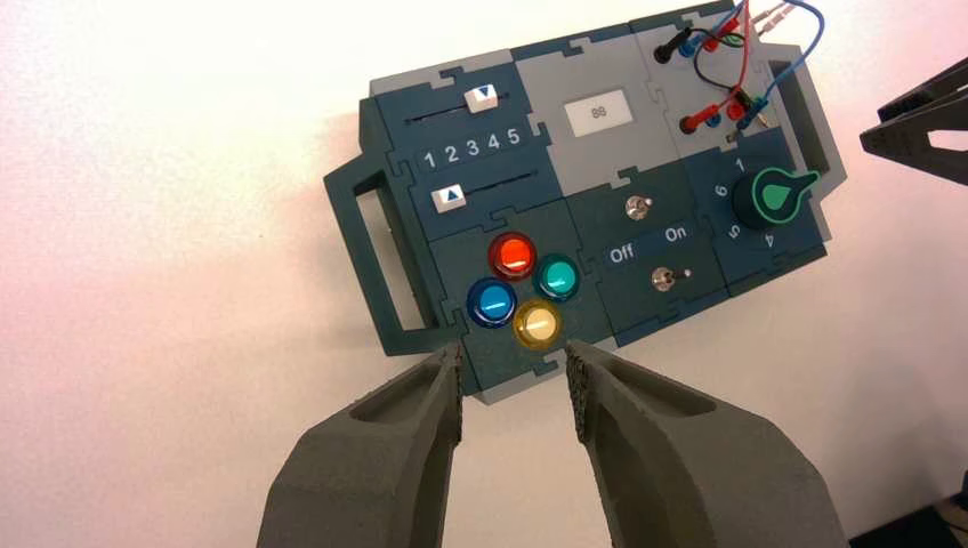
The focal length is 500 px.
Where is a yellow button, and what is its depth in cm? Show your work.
Location: (535, 325)
Opposite edges: (537, 298), (537, 349)
Apparent size = 349 - 298 = 51 px
Actual size ≈ 3.3 cm
Distance = focal length * actual size / apparent size = 500 * 3.3 / 51 = 32.4 cm
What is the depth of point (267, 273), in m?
0.35
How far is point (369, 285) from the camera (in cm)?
32.6
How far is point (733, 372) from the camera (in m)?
0.46
